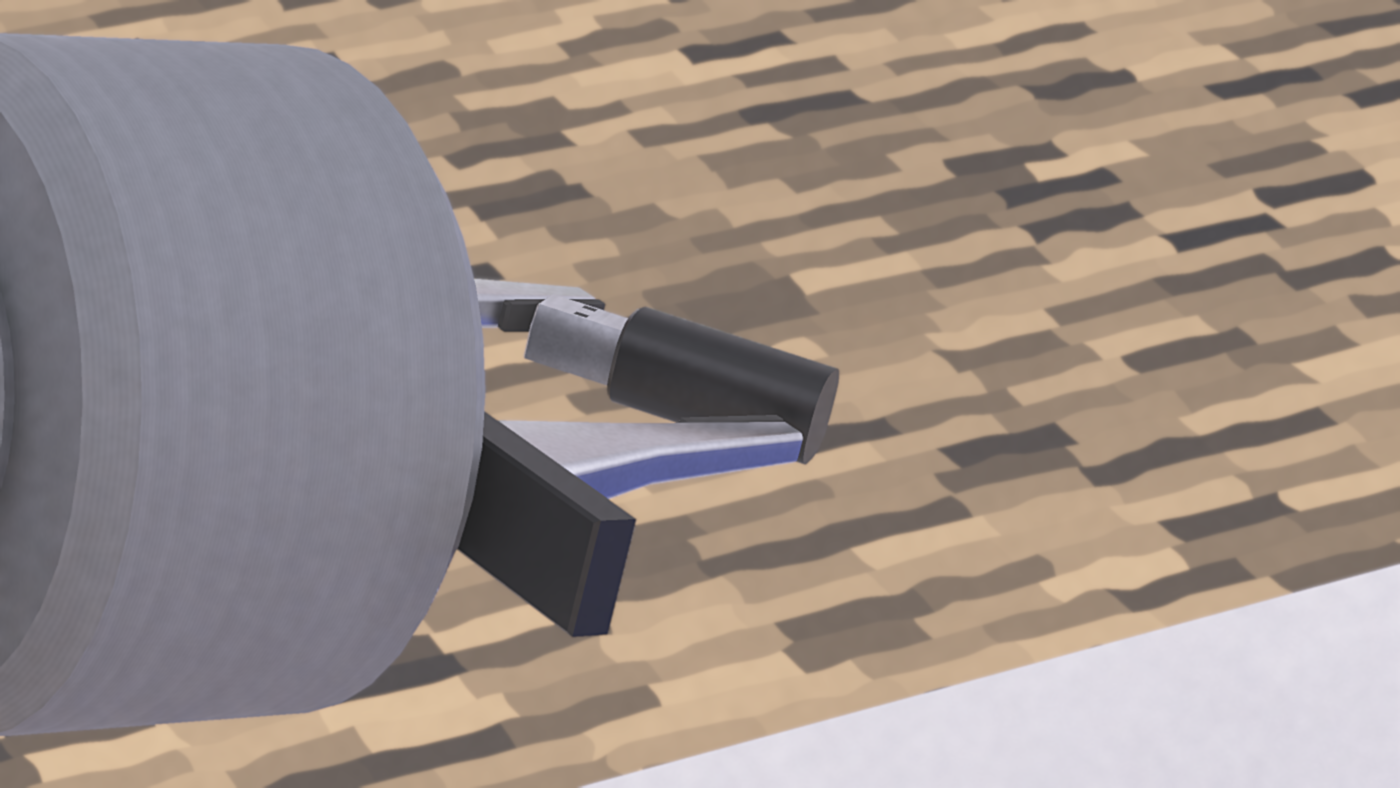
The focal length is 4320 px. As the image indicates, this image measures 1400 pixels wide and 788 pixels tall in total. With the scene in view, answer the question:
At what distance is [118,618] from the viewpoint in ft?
1.526

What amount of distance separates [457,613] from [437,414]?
2071 millimetres

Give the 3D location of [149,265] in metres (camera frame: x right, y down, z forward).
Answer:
(-0.059, -0.014, 0.459)

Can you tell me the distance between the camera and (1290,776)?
93.6cm

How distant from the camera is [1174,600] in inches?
101.06

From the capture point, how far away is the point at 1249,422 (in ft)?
9.005

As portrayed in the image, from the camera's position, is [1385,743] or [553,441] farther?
[1385,743]

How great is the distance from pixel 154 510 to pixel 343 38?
2766 mm

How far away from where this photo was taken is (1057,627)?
2.541m

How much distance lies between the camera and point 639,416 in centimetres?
274.1

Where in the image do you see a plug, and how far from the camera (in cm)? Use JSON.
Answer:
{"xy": [683, 367], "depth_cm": 54.7}

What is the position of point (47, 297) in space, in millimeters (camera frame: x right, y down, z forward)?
(-70, -10, 462)

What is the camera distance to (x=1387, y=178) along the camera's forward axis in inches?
119.44

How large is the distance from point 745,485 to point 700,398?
212.5 centimetres

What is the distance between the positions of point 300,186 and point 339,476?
3.2 centimetres

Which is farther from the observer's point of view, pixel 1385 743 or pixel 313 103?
pixel 1385 743

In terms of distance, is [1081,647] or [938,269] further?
[938,269]

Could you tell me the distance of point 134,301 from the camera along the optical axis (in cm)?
45.7
